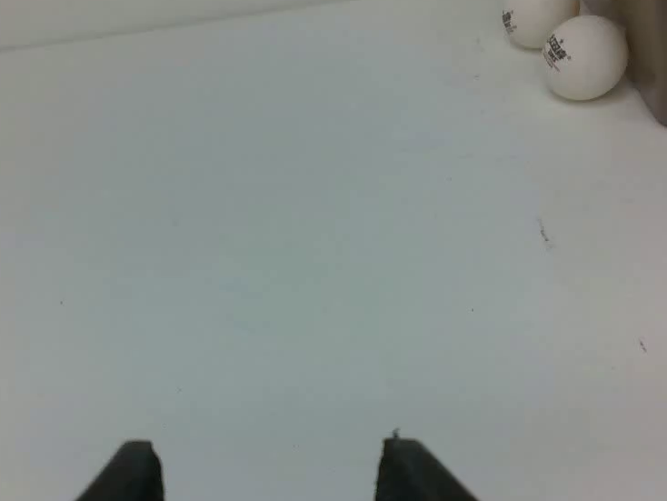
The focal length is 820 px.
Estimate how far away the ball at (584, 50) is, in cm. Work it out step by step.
Actual size ≈ 4.0 cm
Edge pixels: (580, 17), (590, 98)
Apparent size = √((590 − 580)² + (98 − 17)²) = 82 px
Distance = focal length × actual size / apparent size = 820 × 4.0 / 82 = 40.0 cm
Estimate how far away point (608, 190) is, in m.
0.367
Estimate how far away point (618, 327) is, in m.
0.306
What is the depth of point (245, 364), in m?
0.317
